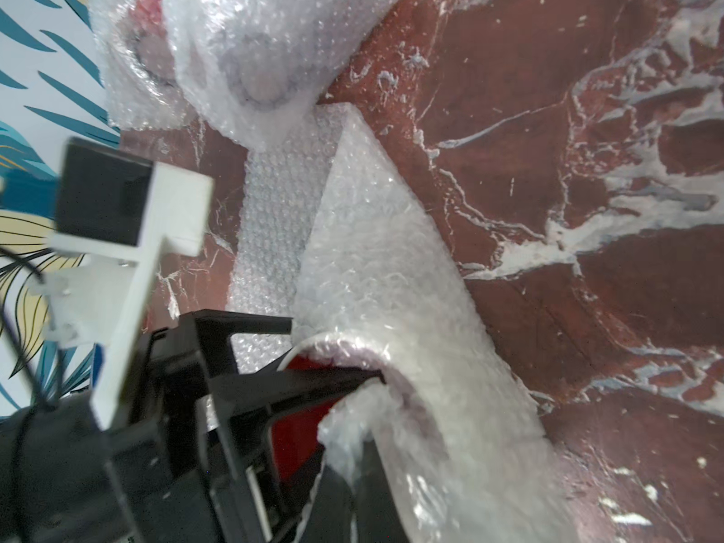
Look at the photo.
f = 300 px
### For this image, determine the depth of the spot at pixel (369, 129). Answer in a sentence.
As far as I can tell, the spot at pixel (369, 129) is 20.3 cm from the camera.

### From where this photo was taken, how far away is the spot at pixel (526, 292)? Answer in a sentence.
From the lens, the spot at pixel (526, 292) is about 15.5 cm away.

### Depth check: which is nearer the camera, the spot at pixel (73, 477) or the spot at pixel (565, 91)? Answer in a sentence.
Of the spot at pixel (73, 477) and the spot at pixel (565, 91), the shallower in depth is the spot at pixel (73, 477).

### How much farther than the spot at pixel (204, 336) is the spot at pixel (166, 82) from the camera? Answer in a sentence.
Along the depth axis, the spot at pixel (166, 82) lies beyond the spot at pixel (204, 336) by 6.2 cm.

